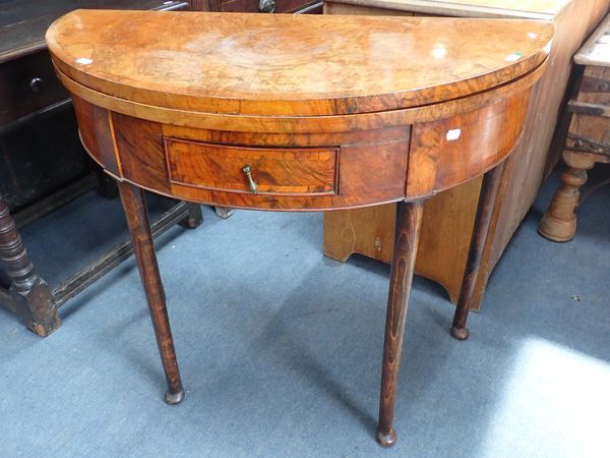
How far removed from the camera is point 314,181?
0.81m

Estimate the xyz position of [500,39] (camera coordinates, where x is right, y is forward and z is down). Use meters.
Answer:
(0.32, 0.92, -0.31)

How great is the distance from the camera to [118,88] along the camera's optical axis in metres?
0.79

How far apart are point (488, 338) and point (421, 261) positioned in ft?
0.90

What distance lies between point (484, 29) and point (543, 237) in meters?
1.08

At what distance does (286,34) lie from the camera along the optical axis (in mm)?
994

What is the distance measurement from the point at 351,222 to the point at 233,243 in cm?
42

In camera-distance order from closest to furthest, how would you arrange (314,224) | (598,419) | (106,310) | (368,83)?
1. (368,83)
2. (598,419)
3. (106,310)
4. (314,224)

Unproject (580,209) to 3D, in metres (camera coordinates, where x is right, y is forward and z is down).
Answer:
(0.98, 2.01, -0.07)

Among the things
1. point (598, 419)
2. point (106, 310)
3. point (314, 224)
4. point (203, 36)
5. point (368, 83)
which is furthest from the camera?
point (314, 224)

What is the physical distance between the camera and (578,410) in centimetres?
130

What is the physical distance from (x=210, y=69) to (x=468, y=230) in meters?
0.88

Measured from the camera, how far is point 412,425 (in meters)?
1.26

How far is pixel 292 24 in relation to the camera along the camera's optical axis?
41.2 inches

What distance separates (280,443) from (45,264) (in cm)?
100

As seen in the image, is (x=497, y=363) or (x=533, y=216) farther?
(x=533, y=216)

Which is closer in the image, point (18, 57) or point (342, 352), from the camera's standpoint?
point (18, 57)

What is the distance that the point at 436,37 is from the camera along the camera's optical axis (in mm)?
945

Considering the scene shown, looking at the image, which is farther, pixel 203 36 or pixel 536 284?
pixel 536 284

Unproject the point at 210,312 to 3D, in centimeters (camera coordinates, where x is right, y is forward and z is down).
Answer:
(-26, 158, 24)

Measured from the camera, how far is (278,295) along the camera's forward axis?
1.63m

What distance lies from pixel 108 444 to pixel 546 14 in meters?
1.29

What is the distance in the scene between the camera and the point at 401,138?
0.78 metres
